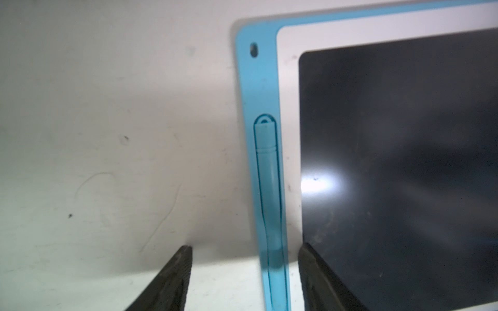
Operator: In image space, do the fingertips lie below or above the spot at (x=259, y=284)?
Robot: Above
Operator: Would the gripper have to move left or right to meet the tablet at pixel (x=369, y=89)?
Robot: Right
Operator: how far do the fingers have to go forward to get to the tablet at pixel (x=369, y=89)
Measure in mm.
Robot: 11 mm
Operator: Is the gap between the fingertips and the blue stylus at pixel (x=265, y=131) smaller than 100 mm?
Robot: Yes
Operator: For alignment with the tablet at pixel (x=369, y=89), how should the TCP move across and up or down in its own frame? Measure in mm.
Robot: 50 mm to the right, then 78 mm up
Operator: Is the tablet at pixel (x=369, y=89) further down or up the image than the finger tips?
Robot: Up
